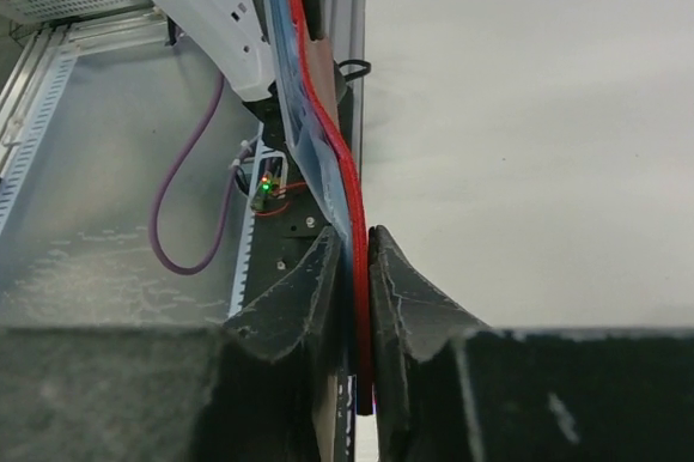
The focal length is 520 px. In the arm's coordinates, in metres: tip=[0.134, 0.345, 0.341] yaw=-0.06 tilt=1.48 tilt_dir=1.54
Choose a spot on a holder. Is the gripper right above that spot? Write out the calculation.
Holder: at (328, 144)
Spot straight below the gripper: (449, 419)
Error right in the picture ≈ -0.001 m
Error up in the picture ≈ 0.012 m
Picture right, in the arm's axes = (cos(yaw), sin(yaw)) = (cos(-0.06), sin(-0.06)) = (0.998, -0.060)
Picture up, in the arm's axes = (-sin(yaw), cos(yaw)) = (0.060, 0.998)
Move = error right · picture right + error up · picture up = -0.001 · (0.998, -0.060) + 0.012 · (0.060, 0.998) = (0.000, 0.012) m
Target = tip + move = (0.134, 0.345) + (0.000, 0.012) = (0.134, 0.357) m
Length of the move = √(0.000² + 0.012²) = 0.012 m
Lined up (within 0.02 m)? 0.012 < 0.02, so yes
